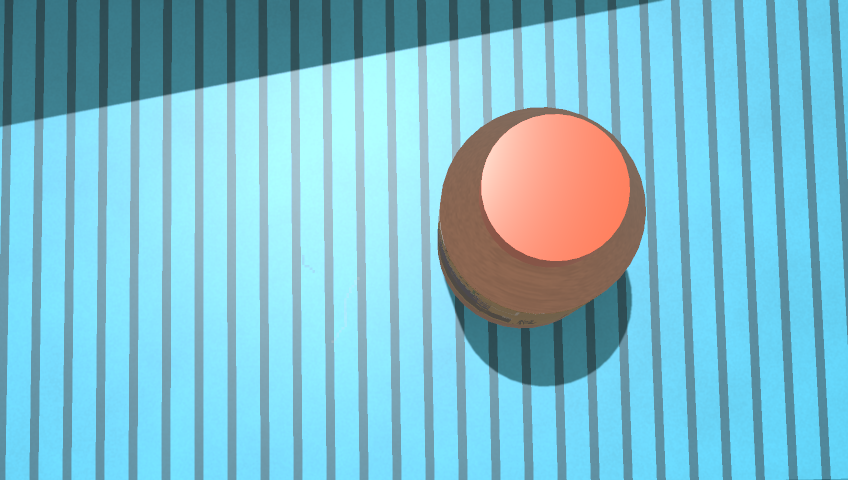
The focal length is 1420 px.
Operator: Compute the depth of the bottle at (538, 216) in camera coordinates.
Robot: 28.5cm
Operator: Quick one: point (98, 337) nearer the lens than point (502, 283)? True or false?
Robot: False
Operator: I need to know which is nearer the camera, point (681, 429) or point (531, 131).
Robot: Point (531, 131)
